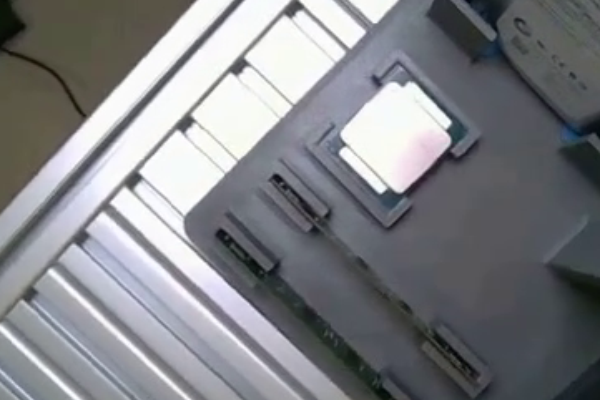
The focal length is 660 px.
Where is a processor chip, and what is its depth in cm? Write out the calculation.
Position in the image: (399, 136)
Edges: (359, 174), (432, 101)
Span in pixels = √((432 − 359)² + (174 − 101)²) = 103 px
Real span ≈ 4.9 cm
Distance from the camera = focal length × real span ÷ span in pixels = 660 × 4.9 ÷ 103 = 31.4 cm
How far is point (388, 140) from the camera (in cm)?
31.0
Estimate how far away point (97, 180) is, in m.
0.338
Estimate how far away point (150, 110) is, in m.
0.337
